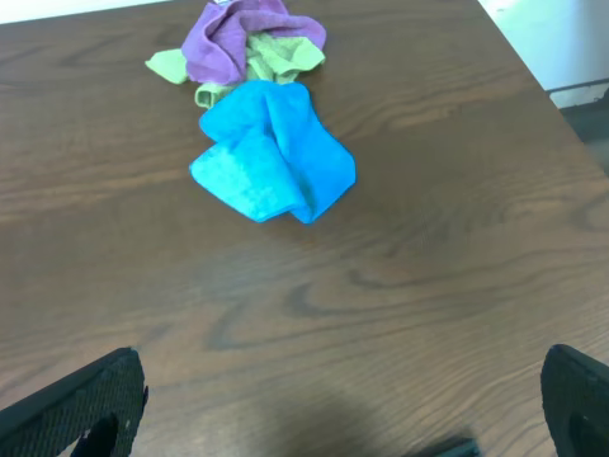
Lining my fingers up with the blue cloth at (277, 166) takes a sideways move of 7.1 centimetres left.
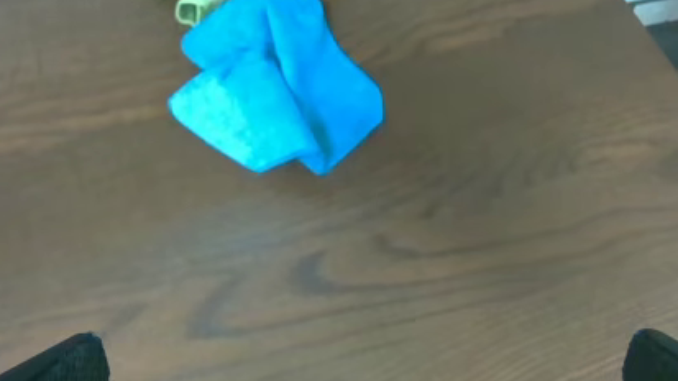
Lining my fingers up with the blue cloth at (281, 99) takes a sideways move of 7.1 centimetres left.
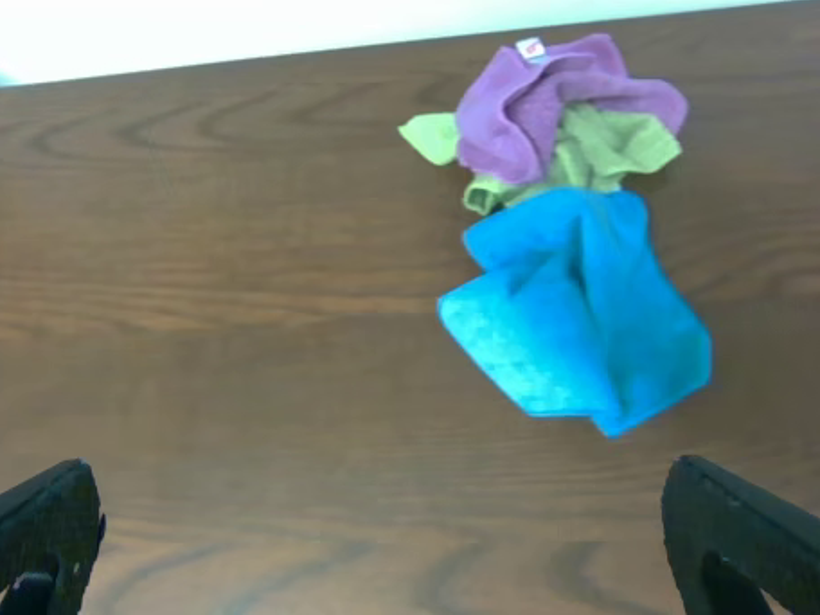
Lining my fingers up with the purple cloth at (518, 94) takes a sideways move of 11.6 centimetres right.
